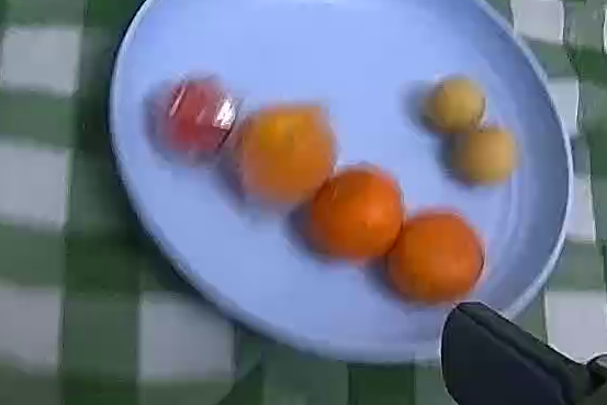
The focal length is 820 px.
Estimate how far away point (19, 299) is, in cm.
28.5
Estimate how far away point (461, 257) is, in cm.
29.5
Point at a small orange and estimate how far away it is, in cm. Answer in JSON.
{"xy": [435, 261], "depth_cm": 29.4}
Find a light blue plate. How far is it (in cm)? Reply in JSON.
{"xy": [349, 24], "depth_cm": 37.4}
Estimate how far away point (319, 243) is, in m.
0.305
